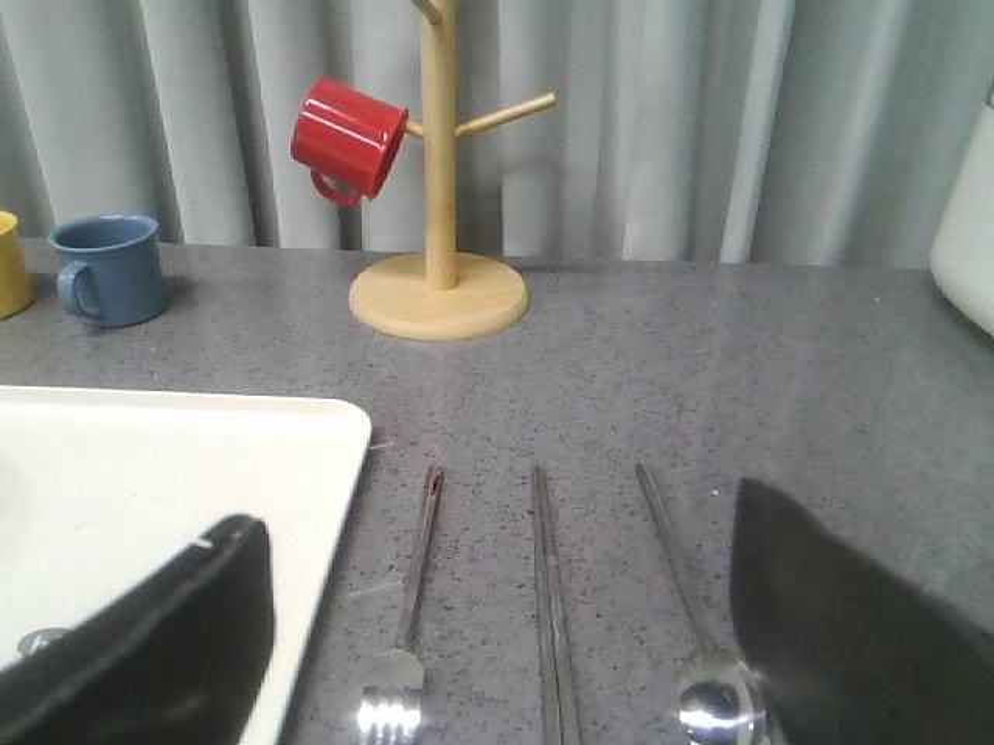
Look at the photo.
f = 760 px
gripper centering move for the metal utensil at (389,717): Left 4.6cm, down 17.4cm.
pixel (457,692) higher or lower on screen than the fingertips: Lower.
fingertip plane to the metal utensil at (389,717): 14.0cm.
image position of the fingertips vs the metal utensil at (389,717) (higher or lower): Higher.
